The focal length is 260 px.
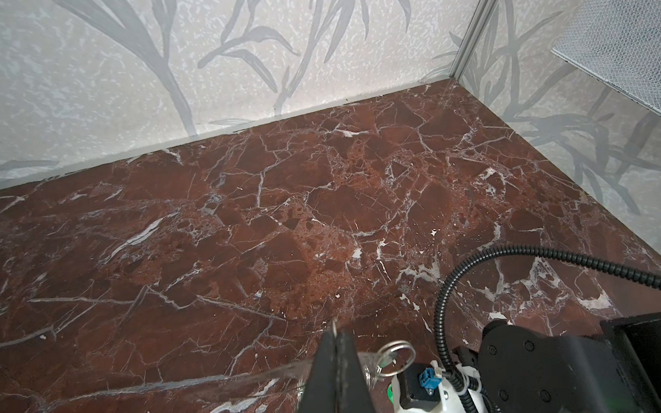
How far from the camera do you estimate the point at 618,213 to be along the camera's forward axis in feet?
1.91

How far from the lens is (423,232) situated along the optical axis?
487 millimetres

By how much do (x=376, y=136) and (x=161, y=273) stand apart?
505mm

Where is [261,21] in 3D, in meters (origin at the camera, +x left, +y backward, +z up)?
(0.136, -0.501, 0.340)

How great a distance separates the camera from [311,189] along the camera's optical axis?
1.713 ft

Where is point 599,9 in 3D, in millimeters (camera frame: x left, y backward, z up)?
(-518, -473, 355)

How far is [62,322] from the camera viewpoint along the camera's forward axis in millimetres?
370

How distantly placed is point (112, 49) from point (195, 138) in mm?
190

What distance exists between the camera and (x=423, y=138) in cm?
63.2

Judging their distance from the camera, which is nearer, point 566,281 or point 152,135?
point 566,281

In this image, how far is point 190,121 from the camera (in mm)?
580

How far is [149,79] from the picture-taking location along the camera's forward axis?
488 mm

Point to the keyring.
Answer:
(257, 385)

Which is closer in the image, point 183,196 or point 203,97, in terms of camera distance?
point 183,196

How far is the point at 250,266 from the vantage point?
1.408 feet

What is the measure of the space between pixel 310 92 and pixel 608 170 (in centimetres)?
73.2

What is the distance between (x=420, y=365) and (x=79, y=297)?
1.566ft

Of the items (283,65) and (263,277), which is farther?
(283,65)
